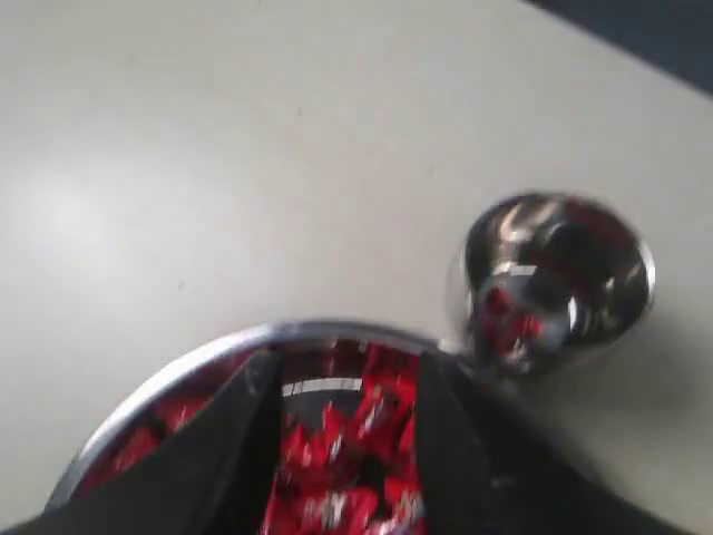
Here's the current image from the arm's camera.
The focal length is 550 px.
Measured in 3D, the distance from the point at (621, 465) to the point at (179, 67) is 32 cm.
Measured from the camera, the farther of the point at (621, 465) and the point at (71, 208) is the point at (71, 208).
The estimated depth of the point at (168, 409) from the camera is 23 cm.
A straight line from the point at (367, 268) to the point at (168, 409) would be 11 cm long.
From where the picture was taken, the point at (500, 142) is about 30 cm away.
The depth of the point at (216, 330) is 28 cm.
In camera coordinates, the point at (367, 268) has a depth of 28 cm.
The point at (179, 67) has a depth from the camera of 35 cm.
